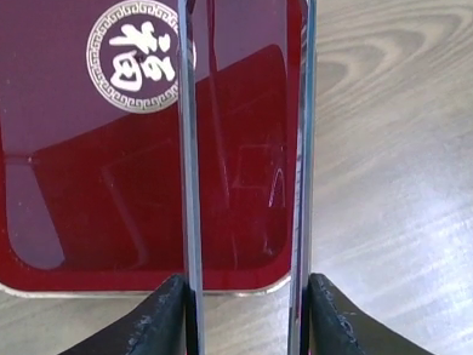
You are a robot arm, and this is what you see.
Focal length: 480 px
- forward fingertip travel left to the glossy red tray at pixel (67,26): 15 cm
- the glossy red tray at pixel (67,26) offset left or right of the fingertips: left: 9 cm
